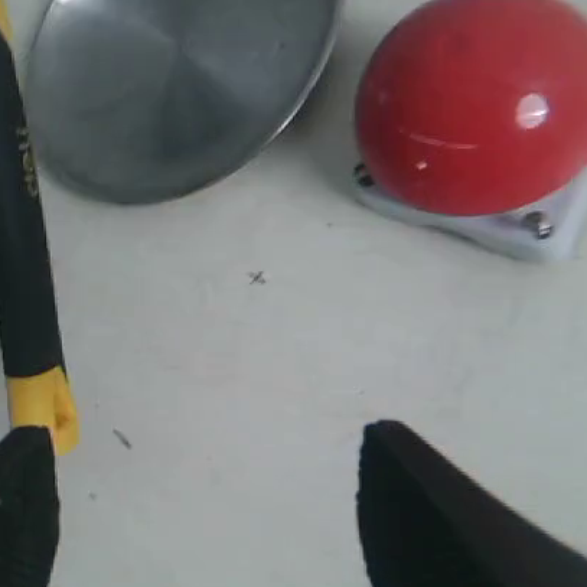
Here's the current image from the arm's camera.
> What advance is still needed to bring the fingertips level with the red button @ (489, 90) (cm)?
14.1
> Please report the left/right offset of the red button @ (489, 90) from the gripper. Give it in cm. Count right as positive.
9.5
